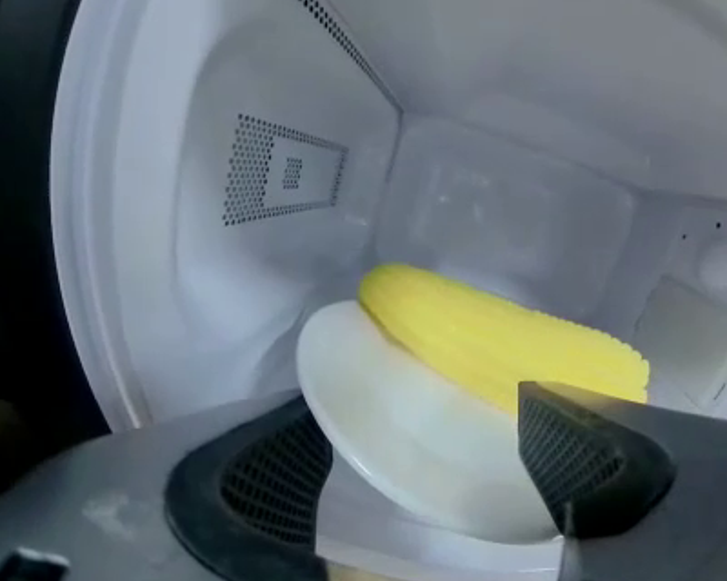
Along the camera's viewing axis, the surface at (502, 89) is 13.7 centimeters out.
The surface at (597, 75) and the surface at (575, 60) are 1.6 centimeters apart.
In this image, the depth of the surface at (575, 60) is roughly 8.0 centimeters.
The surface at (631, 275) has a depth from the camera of 19.0 centimeters.
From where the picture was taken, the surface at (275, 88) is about 11.0 centimeters away.
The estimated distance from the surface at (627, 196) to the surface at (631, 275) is 8.5 centimeters.
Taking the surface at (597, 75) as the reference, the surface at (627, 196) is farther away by 10.8 centimeters.
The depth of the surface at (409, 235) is 28.4 centimeters.
